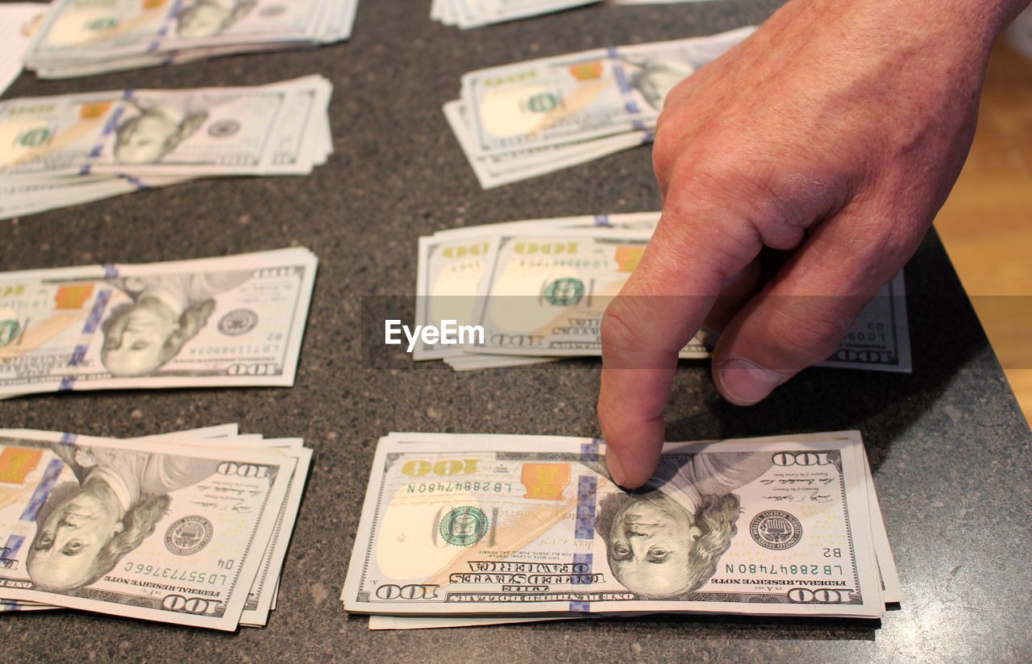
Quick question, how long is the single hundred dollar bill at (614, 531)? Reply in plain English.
15.5 centimetres end to end.

